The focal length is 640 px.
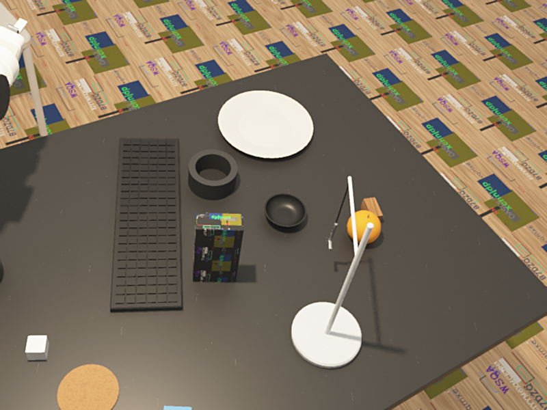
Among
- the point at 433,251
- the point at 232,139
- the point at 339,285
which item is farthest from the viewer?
the point at 232,139

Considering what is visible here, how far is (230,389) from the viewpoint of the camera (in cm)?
111.3

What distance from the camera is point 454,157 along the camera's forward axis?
9.054 feet

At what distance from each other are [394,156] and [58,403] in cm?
90.5

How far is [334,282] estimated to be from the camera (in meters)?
1.279

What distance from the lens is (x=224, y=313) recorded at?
1.204m

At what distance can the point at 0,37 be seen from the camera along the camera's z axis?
1.090 meters

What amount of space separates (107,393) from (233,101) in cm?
75.6

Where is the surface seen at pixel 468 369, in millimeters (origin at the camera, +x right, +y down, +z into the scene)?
(647, 545, 2132)

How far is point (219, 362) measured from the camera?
1.141 metres

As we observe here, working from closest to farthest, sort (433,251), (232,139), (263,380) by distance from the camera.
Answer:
(263,380) → (433,251) → (232,139)

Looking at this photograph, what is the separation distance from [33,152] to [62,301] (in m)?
0.384

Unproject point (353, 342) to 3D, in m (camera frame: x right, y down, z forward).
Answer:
(0.148, 0.254, 1.184)

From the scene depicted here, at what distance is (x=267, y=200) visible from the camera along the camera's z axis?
135.5 centimetres

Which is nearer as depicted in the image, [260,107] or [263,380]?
[263,380]

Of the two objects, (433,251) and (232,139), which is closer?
(433,251)

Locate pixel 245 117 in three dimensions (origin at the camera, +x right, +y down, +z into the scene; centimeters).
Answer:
(-6.8, -21.0, 153.7)

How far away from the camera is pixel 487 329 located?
1.255 metres

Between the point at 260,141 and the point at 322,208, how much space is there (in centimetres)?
22.8

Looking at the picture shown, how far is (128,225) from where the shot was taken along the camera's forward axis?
128.5 cm

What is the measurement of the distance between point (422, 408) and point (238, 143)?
1108 mm

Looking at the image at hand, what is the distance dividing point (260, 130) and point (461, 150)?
1533 mm
